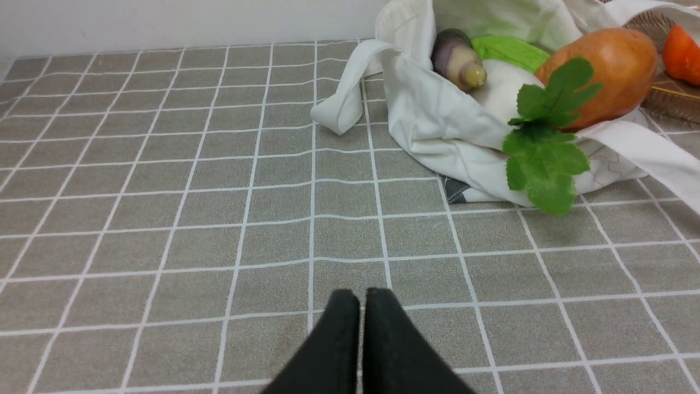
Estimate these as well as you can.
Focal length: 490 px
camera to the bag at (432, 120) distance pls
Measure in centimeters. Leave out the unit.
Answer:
35.6
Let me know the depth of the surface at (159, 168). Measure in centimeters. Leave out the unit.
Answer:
38.9
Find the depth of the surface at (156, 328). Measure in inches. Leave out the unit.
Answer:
11.0
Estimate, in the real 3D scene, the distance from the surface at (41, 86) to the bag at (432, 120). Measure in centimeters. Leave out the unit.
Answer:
39.3
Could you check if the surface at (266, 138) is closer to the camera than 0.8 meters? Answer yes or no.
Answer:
yes
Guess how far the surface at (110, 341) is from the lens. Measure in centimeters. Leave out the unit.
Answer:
27.4
